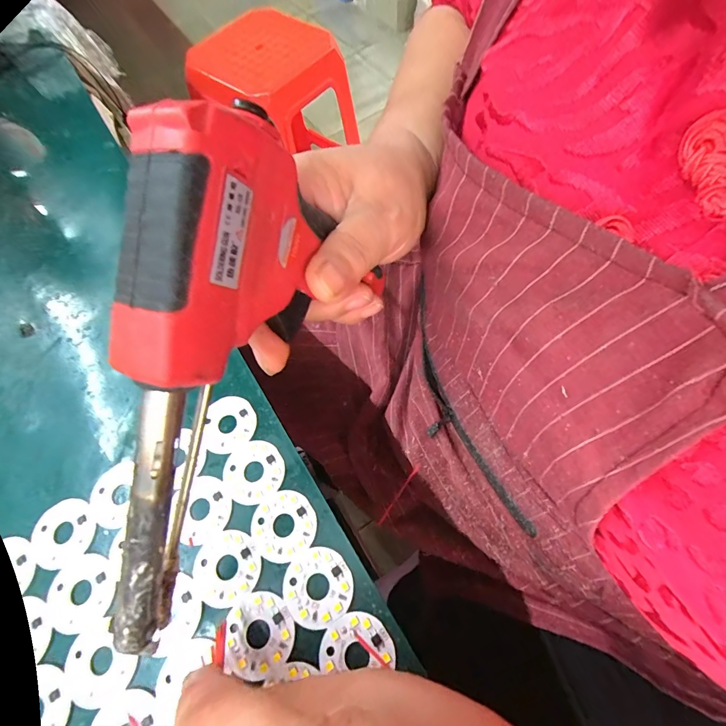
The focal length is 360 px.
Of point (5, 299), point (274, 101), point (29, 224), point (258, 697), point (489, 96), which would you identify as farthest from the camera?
point (274, 101)

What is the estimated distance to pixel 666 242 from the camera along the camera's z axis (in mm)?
126

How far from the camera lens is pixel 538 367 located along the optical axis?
0.148 metres

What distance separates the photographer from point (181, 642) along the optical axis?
0.524 feet

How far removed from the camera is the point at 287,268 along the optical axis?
0.469 feet

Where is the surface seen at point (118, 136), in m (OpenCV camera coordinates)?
(-0.257, -0.237, 0.382)

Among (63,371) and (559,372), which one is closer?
(559,372)

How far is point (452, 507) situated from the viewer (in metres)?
0.262

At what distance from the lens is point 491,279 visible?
161 millimetres

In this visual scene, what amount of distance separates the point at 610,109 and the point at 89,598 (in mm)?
288

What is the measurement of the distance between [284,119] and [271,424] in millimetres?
894

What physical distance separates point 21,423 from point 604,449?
292 millimetres

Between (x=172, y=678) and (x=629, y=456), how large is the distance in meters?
0.201

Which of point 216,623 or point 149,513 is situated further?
point 216,623

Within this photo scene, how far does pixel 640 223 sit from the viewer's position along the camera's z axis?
12.6 centimetres

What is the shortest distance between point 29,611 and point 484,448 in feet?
0.790

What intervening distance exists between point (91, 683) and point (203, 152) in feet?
0.706

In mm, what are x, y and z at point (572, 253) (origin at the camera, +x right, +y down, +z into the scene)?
(76, -40, 132)

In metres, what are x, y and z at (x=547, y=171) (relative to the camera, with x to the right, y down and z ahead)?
(0.069, -0.072, 0.137)

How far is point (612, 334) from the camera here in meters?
0.125

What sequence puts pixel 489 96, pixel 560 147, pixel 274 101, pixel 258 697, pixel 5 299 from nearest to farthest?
pixel 258 697, pixel 560 147, pixel 489 96, pixel 5 299, pixel 274 101

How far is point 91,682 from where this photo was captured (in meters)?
0.156

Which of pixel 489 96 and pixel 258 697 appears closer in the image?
pixel 258 697
